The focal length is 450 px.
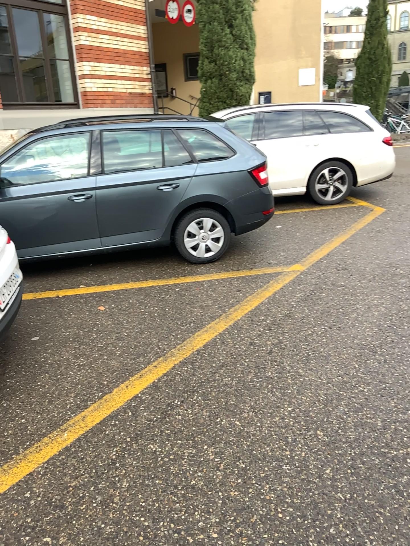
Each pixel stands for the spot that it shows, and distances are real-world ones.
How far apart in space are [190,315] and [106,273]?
4.36 feet

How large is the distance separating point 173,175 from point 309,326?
6.74 ft

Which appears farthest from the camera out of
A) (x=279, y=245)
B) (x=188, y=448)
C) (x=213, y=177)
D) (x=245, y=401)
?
(x=279, y=245)

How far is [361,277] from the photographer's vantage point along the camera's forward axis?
4.12 meters

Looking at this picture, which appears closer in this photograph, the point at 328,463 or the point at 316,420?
the point at 328,463

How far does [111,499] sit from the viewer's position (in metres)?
1.93

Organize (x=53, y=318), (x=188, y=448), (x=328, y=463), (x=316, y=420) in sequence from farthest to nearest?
(x=53, y=318)
(x=316, y=420)
(x=188, y=448)
(x=328, y=463)

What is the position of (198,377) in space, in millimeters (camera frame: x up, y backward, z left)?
(-676, -2777, 34)

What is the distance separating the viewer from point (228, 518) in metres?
1.82

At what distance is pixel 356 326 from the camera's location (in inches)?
130

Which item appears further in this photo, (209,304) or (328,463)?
(209,304)

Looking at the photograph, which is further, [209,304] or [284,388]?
[209,304]

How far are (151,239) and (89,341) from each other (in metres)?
1.53

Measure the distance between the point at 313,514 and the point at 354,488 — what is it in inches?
9.1

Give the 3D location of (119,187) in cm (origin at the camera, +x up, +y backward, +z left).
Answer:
(76, -434, 81)

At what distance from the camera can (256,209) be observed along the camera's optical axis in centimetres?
481

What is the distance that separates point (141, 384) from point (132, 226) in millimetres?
2102

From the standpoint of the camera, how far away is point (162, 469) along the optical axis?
208 cm

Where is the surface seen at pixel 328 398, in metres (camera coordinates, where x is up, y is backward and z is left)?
(-0.73, -2.52, -0.69)

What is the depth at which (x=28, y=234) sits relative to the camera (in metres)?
4.26

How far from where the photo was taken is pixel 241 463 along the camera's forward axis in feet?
6.88

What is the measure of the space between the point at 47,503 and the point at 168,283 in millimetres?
2457

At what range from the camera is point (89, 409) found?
2512 mm
